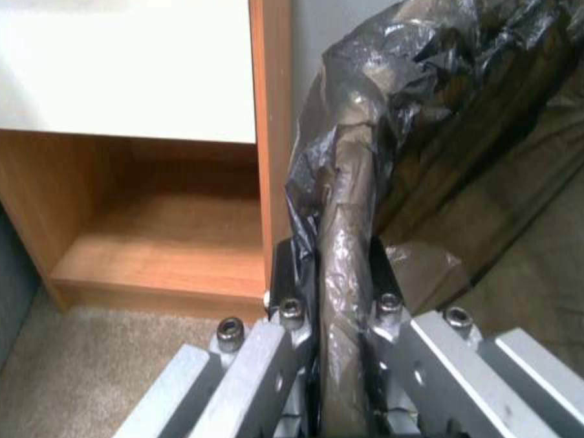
what is distance between the round trash bin seen at (347, 199) and the point at (51, 349)
[a] 33.5 centimeters
[b] 99.4 centimeters
[c] 57.7 centimeters
[d] 171.0 centimeters

c

Which is at less depth: the point at (392, 317) or the point at (95, 275)?
[a] the point at (95, 275)
[b] the point at (392, 317)

b

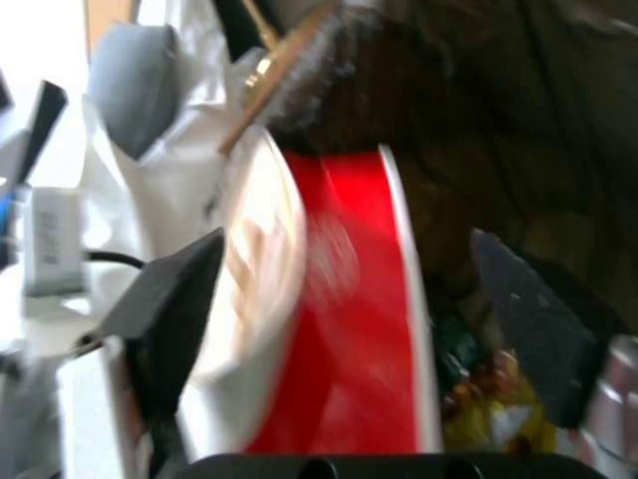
what is distance between the point at (213, 138) and the point at (159, 167)
[a] 96.4 centimeters
[b] 47.4 centimeters
[c] 11.5 centimeters
[d] 23.3 centimeters

c

Which is at less depth: the point at (190, 132) or the point at (226, 21)?
[a] the point at (190, 132)
[b] the point at (226, 21)

a

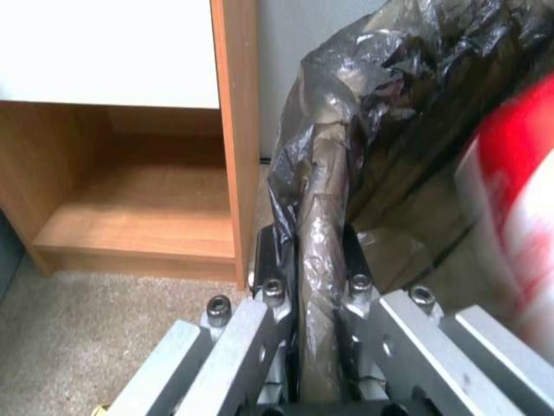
what is distance between the point at (100, 61) and the point at (98, 312)
[a] 33.9 centimeters
[b] 20.7 centimeters

a

Which is at less depth: the point at (100, 61) or the point at (98, 312)?
[a] the point at (100, 61)
[b] the point at (98, 312)

a

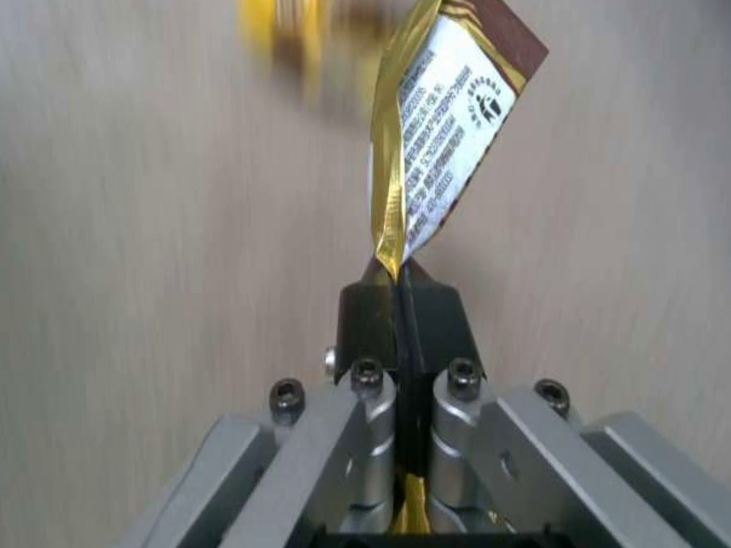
what is distance between the point at (444, 388) and the gold wrapper seen at (447, 137)
[a] 6.5 centimeters
[b] 1.4 centimeters
[c] 3.1 centimeters

a

Which is at less depth: the gold wrapper seen at (447, 137) or the point at (453, 235)?
[a] the point at (453, 235)
[b] the gold wrapper seen at (447, 137)

b

